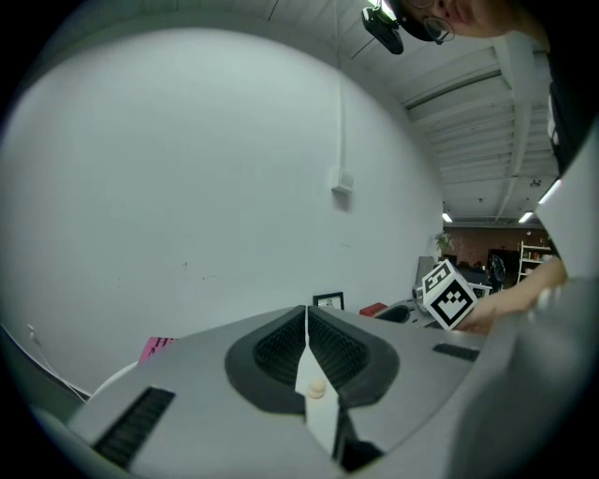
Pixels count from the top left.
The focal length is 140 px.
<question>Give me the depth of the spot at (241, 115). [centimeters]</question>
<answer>38.0 centimeters.</answer>
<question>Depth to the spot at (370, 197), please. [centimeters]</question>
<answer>66.9 centimeters.</answer>
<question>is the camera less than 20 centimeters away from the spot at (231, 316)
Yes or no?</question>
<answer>No.</answer>
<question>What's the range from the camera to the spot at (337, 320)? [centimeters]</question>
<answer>8.2 centimeters.</answer>
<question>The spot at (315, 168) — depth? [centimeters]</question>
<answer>51.8 centimeters.</answer>
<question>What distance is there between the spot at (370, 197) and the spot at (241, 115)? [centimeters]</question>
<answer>66.9 centimeters.</answer>
